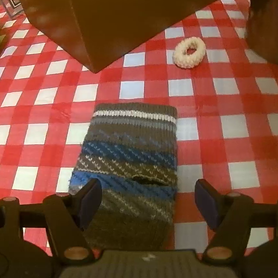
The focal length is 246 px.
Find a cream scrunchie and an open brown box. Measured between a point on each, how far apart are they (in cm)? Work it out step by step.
Cream scrunchie: pixel (190, 48), depth ≈ 30.6 cm
Open brown box: pixel (102, 15), depth ≈ 24.9 cm
Gap across the image ≈ 10.6 cm
Depth gap = 30.6 − 24.9 = 5.7 cm
Distance = √(gap across the image² + depth gap²) = √(10.6² + 5.7²) = 12.0 cm
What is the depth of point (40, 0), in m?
0.27
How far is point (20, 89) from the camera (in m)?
0.30
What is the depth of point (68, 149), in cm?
24.0
